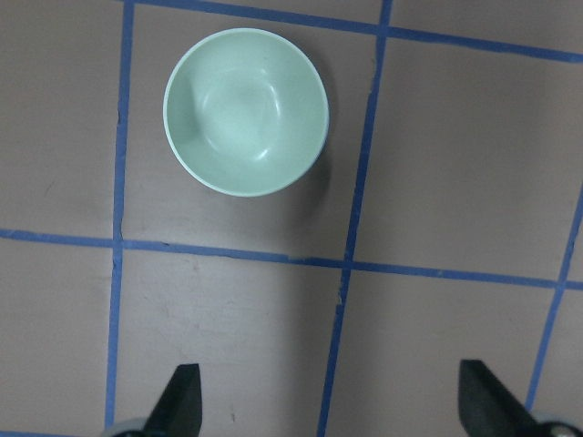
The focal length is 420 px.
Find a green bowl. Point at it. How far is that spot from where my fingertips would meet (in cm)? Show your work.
Where the fingertips would meet: pixel (326, 371), depth ≈ 16.0 cm
Green bowl: pixel (246, 102), depth ≈ 40.7 cm
Forward = object depth − fingertip depth = 40.7 − 16.0 = 24.7 cm
Right of the fingertips ≈ -5.8 cm
Down from the fingertips ≈ -17.1 cm
Distance = √(forward² + right² + down²) = √(24.7² + (-5.8)² + (-17.1)²) = 30.6 cm
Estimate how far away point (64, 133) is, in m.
0.415
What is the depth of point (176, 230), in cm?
43.9
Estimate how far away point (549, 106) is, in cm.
43.2
